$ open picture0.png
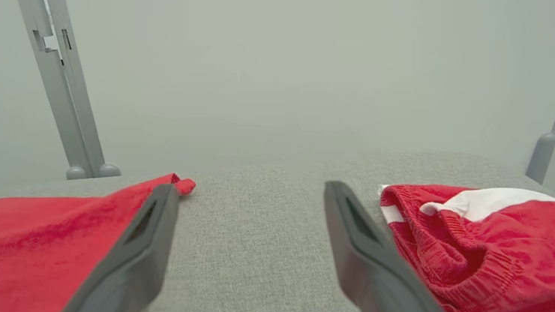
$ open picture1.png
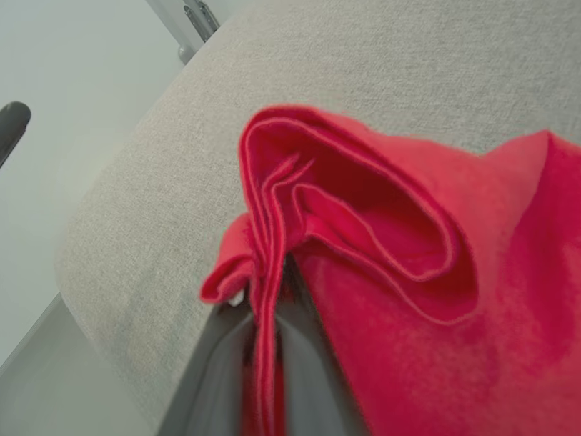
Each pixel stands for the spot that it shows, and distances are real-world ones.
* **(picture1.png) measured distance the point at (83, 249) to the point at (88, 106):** 60.2 cm
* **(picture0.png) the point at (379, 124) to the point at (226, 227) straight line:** 52.1 cm
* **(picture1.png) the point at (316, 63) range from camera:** 30.3 cm
